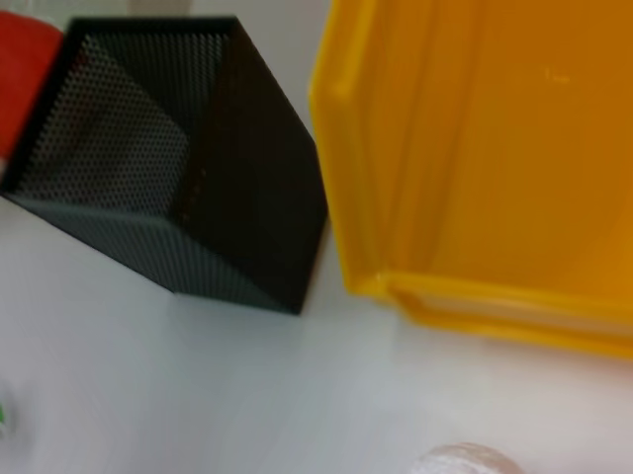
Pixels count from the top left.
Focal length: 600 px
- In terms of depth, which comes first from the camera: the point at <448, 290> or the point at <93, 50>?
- The point at <448, 290>.
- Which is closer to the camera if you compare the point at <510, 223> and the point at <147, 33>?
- The point at <147, 33>.
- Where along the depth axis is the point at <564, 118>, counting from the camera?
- 26.4 cm.
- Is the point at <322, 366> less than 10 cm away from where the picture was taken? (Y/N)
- N.
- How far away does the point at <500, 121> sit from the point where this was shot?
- 27.3 cm.
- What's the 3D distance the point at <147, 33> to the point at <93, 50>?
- 2.8 cm.
